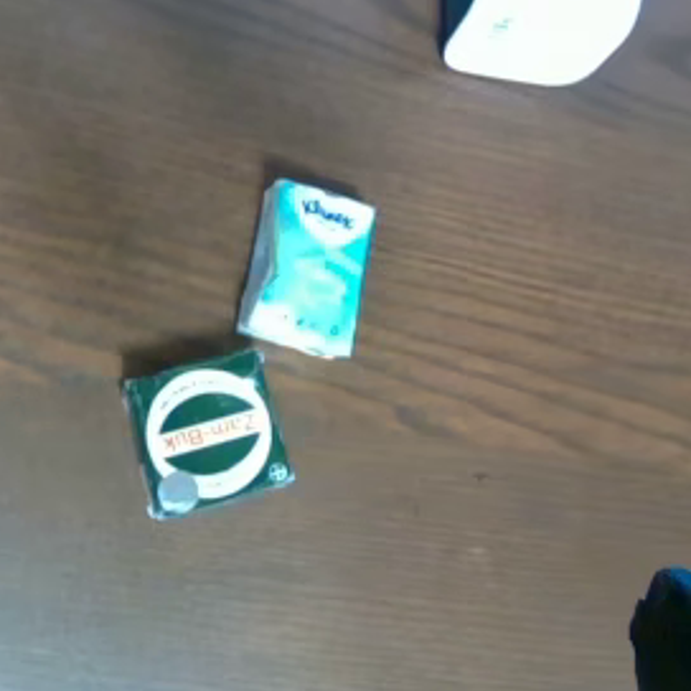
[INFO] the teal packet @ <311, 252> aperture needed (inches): 2.1
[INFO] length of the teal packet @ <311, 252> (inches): 3.0
